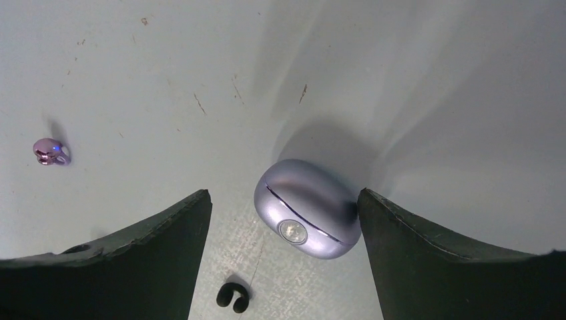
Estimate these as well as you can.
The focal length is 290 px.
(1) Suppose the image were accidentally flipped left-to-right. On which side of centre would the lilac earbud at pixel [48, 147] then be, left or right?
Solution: right
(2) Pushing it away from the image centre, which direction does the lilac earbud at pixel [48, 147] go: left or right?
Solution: left
